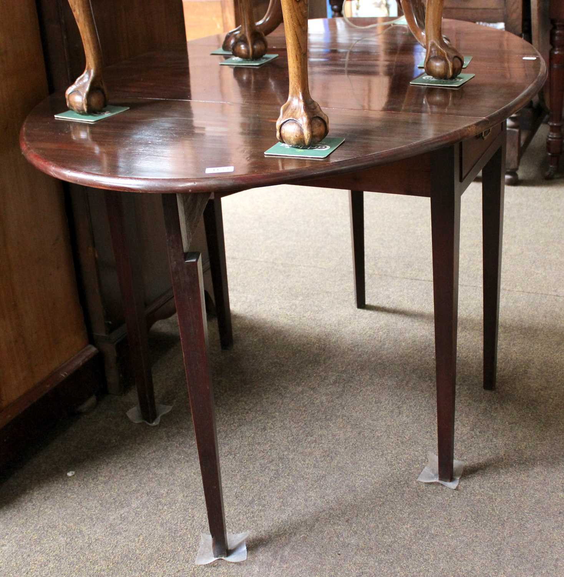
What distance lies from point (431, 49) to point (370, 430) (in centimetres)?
78

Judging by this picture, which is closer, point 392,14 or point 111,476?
point 111,476

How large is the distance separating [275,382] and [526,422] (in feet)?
1.89

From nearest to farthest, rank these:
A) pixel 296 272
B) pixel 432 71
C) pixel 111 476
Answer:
pixel 432 71 < pixel 111 476 < pixel 296 272

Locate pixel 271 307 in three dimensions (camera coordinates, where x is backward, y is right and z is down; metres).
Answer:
(-2.03, -0.03, 0.06)

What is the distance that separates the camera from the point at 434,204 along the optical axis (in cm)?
114

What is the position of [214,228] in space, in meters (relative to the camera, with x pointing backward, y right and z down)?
(-1.72, -0.17, -0.15)

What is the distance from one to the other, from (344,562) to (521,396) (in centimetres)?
62

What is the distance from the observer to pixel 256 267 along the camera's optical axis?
2295 millimetres

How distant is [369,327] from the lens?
1898mm

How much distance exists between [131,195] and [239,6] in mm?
453

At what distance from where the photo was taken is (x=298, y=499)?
4.40 feet

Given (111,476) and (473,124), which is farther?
(111,476)

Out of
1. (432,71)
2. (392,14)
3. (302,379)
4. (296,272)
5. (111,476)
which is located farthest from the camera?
(392,14)

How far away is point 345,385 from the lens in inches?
65.7

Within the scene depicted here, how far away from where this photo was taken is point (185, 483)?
140cm

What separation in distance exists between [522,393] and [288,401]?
1.74ft

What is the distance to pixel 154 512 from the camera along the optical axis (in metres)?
1.33

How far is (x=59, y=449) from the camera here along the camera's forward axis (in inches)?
59.6

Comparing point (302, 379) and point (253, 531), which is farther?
point (302, 379)

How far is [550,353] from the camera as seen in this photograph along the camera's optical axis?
1721mm

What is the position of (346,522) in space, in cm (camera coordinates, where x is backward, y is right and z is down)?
(-128, 12, 43)

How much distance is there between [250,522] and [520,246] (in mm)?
1407
